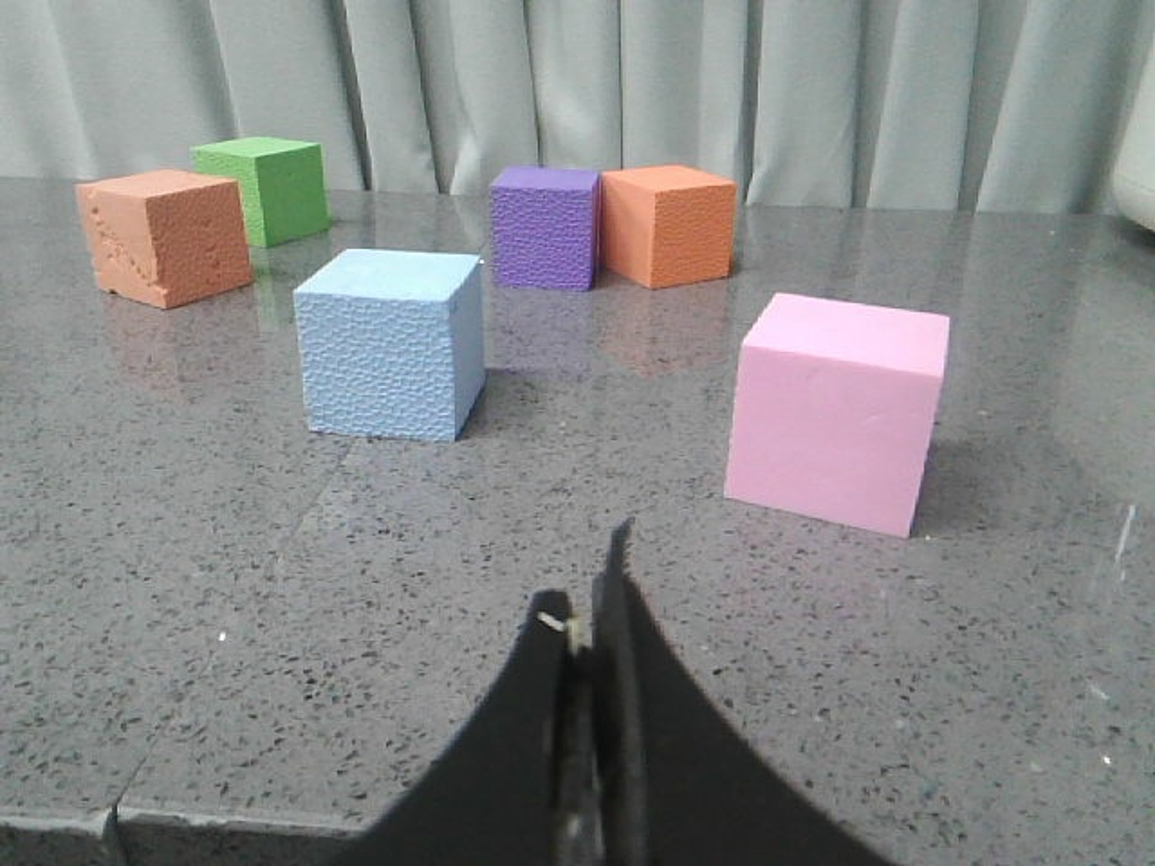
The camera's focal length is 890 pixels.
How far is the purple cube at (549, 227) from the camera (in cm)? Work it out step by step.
True size ≈ 6.2 cm
Opposite edges: (491, 225), (596, 229)
Apparent size = √((596 − 491)² + (229 − 225)²) = 105 px
Depth = focal length × true size / apparent size = 890 × 6.2 / 105 = 52.6 cm
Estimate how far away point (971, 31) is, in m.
0.680
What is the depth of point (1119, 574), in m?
0.280
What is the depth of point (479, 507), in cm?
31.0
